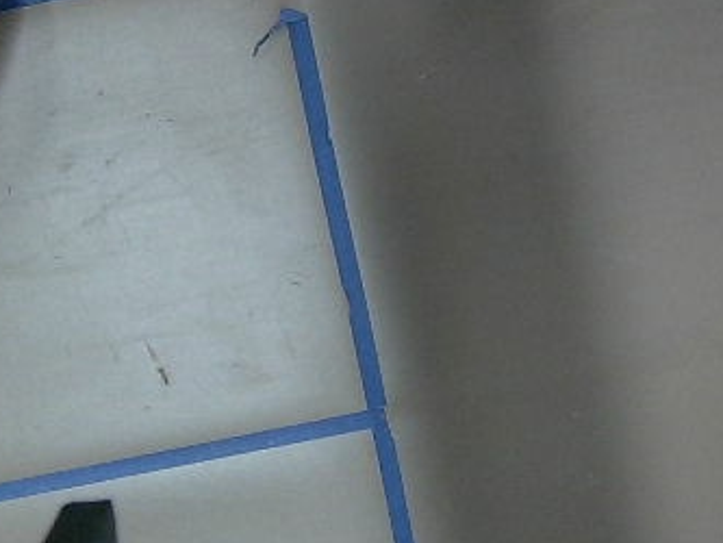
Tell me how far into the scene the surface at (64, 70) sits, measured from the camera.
The surface at (64, 70) sits about 454 millimetres away.

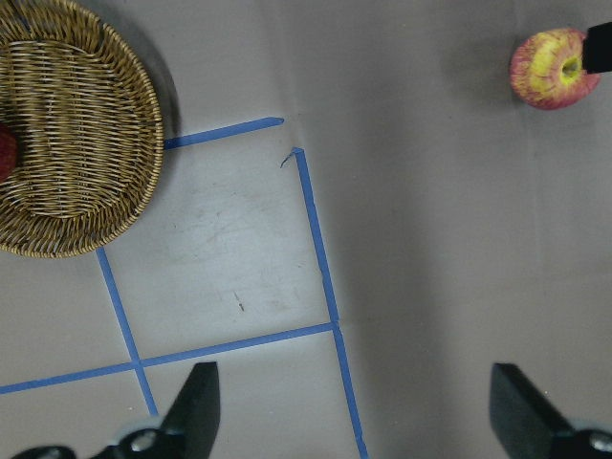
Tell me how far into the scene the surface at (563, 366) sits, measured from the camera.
The surface at (563, 366) sits about 536 millimetres away.

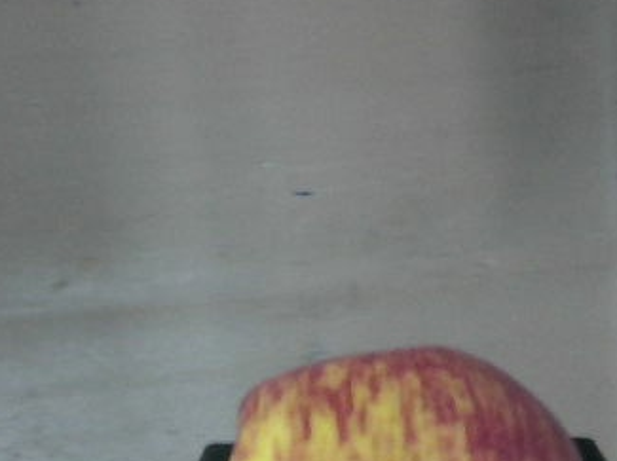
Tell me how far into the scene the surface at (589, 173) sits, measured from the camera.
The surface at (589, 173) sits about 310 millimetres away.

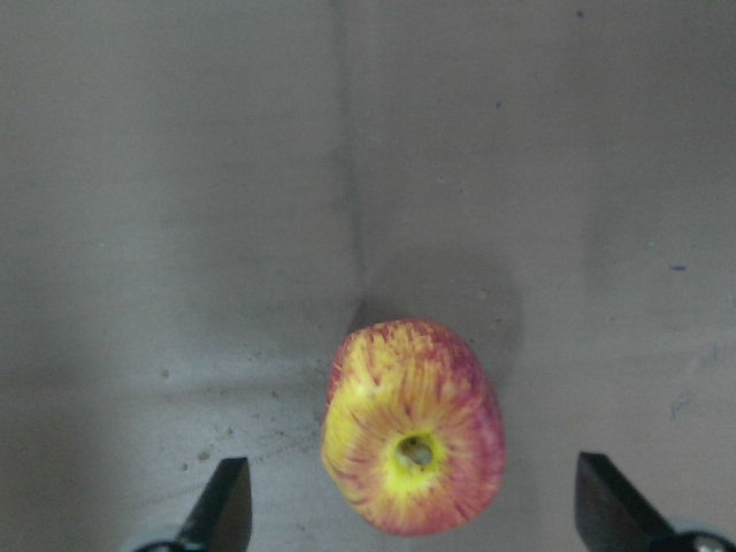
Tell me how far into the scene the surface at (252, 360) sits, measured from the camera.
The surface at (252, 360) sits about 227 millimetres away.

